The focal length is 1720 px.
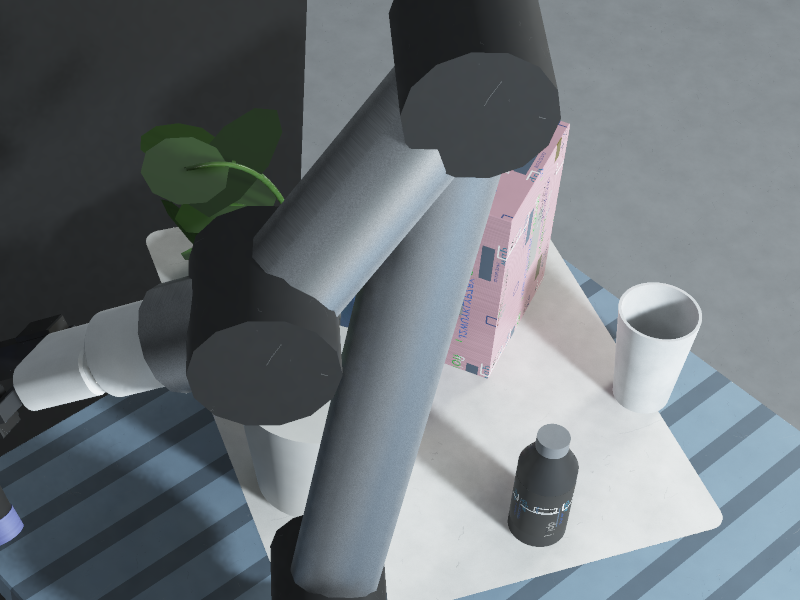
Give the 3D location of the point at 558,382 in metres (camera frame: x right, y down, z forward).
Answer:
(0.159, 0.083, 1.730)

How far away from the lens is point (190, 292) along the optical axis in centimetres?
105.6

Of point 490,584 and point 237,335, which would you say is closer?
point 237,335

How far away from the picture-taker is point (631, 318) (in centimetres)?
169.2

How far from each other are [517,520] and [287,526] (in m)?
0.264

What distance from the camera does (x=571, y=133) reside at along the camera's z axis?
128.11 inches

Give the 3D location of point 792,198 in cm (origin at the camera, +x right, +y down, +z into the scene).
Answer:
(72.0, -18.6, 316.1)

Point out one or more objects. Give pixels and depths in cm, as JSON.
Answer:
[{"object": "cup", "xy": [647, 357], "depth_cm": 164.1}]

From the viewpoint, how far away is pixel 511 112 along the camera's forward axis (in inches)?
38.92

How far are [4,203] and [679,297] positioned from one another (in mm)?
728

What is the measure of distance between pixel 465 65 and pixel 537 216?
733 mm

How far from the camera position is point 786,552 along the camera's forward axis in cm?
159.5

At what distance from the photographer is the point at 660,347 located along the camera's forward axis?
162.6cm

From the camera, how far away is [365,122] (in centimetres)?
101.3

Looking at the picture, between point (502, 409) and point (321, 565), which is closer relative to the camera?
point (321, 565)

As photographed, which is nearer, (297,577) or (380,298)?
(380,298)

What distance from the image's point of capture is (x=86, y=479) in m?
1.601

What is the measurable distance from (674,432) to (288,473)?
1.328 feet
